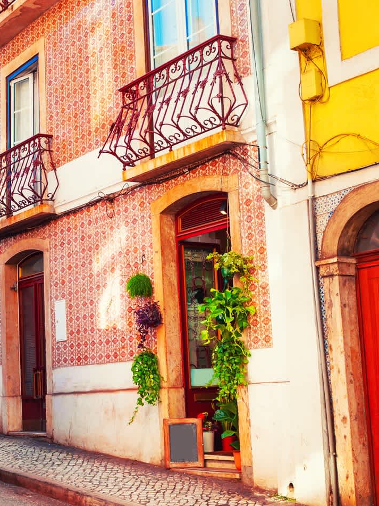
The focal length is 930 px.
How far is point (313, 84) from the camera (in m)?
8.336
